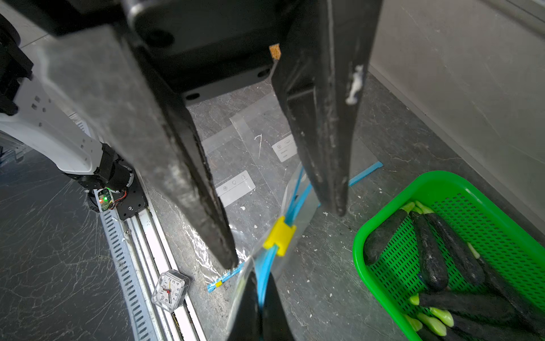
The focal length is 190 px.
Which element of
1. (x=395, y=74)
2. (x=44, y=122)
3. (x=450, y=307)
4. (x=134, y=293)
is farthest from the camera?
(x=395, y=74)

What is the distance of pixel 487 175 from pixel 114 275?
0.898 meters

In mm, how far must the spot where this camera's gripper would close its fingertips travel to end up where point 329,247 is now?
378

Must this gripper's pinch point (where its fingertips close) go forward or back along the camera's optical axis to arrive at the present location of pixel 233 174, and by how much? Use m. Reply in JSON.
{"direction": "forward", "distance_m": 0.400}

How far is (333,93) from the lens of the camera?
5.7 centimetres

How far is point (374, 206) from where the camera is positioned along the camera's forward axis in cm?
44.4

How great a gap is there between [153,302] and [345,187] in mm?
483

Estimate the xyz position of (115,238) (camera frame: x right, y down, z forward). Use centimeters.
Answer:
(-36.0, 15.5, 46.7)

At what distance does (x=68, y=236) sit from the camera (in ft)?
1.566

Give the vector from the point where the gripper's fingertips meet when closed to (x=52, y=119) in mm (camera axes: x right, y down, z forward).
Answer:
(-326, -126, 200)

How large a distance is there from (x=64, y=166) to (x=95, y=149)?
0.055 meters

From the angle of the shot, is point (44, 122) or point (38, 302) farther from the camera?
point (38, 302)

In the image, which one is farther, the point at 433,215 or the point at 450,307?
the point at 433,215

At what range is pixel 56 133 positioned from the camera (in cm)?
30.0

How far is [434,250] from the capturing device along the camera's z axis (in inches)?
14.56

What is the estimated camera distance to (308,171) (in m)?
0.089

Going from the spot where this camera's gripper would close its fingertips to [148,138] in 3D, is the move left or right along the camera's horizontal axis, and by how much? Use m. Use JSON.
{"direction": "left", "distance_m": 0.032}

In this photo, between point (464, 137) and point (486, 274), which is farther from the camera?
point (464, 137)

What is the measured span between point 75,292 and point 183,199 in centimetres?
60.3

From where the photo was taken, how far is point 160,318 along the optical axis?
0.405 meters

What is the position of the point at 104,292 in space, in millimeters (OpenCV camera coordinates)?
(-356, 257, 430)

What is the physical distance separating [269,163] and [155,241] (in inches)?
12.94

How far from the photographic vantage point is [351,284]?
40.1 cm

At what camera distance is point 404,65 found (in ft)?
1.665

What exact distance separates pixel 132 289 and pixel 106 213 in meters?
0.190

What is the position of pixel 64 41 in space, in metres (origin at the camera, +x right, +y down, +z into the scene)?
(-0.045, -0.027, 0.043)

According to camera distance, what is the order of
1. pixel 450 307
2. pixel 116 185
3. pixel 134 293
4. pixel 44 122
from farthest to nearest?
pixel 116 185
pixel 134 293
pixel 450 307
pixel 44 122
